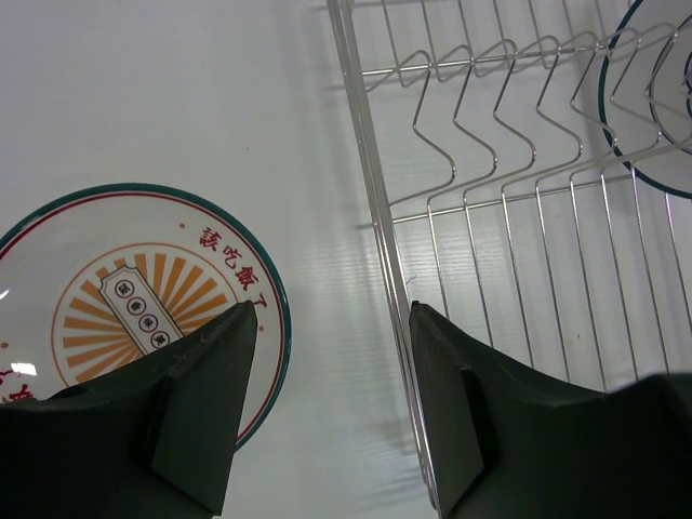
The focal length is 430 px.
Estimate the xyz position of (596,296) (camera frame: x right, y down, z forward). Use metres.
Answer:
(0.208, 0.031, 0.356)

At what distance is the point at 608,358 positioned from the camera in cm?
35.6

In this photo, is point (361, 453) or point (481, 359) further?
point (361, 453)

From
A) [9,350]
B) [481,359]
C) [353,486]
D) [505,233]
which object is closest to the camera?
[481,359]

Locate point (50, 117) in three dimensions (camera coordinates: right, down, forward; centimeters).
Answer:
(-20.0, -9.5, 27.9)

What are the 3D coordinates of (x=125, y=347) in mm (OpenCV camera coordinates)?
(-150, 59, 282)

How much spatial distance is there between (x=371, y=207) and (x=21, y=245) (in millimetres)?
236

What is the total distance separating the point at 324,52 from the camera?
1.042ft

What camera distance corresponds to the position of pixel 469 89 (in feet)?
1.121

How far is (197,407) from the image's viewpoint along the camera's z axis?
9.2 centimetres

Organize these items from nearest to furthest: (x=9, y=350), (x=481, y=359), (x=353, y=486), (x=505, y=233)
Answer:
(x=481, y=359) < (x=9, y=350) < (x=353, y=486) < (x=505, y=233)

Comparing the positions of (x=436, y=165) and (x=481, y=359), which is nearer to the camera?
(x=481, y=359)

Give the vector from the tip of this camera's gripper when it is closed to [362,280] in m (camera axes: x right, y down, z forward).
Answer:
(0.016, -0.003, 0.168)

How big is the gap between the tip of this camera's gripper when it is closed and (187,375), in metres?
0.068

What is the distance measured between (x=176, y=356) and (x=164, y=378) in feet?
0.047

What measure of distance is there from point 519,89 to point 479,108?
42mm

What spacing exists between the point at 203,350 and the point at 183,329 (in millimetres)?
209

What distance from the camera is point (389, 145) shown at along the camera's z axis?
32.5cm

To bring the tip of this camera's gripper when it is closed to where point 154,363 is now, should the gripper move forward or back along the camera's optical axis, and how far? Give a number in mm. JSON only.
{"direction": "back", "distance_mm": 57}

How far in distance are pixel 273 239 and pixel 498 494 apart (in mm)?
256

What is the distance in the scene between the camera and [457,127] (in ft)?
1.097

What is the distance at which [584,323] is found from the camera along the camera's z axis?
353 mm

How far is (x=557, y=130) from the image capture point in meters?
0.356

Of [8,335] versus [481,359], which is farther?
[8,335]

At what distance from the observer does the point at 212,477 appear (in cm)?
10.1

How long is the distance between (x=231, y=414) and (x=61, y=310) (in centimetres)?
22.2

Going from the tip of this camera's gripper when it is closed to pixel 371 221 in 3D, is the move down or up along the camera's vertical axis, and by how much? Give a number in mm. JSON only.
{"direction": "up", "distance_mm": 48}
